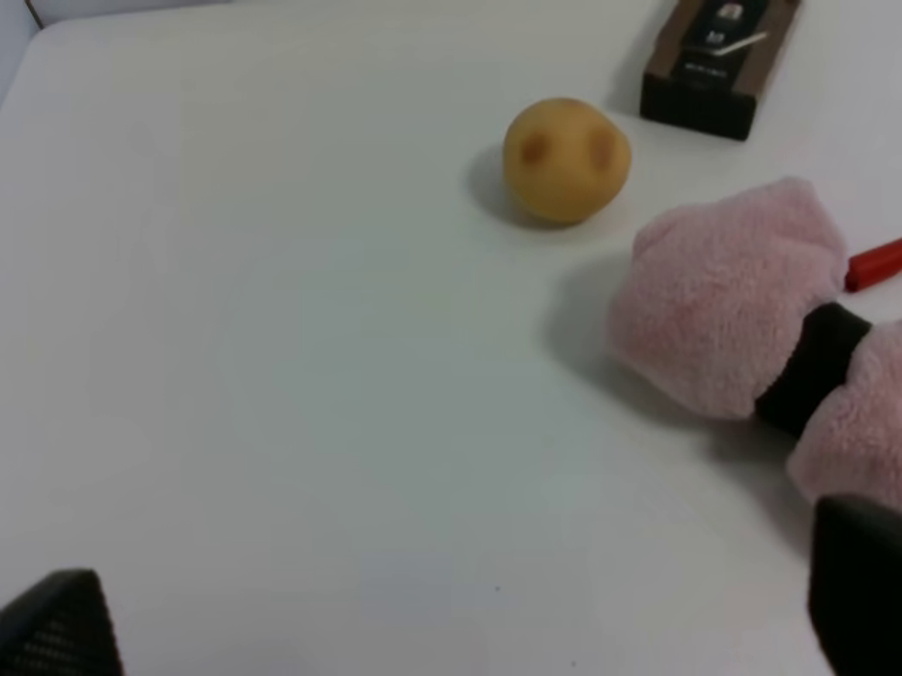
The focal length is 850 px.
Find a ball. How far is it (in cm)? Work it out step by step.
Position in the image: (568, 159)
Opposite edges: (517, 116), (605, 205)
Size in pixels = √((605 − 517)² + (205 − 116)²) = 125 px
Physical size ≈ 6.9 cm
Depth = focal length × physical size ÷ size in pixels = 850 × 6.9 ÷ 125 = 46.9 cm
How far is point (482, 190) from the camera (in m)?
0.51
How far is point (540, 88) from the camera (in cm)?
56.8
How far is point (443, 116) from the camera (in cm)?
56.0
